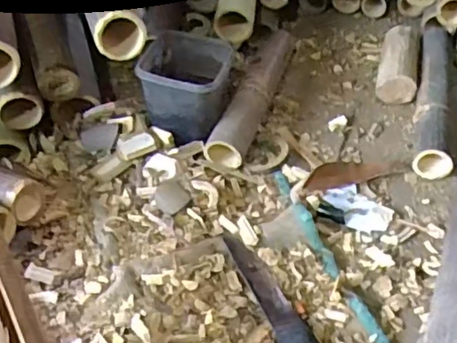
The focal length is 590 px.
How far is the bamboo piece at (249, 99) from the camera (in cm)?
88.8
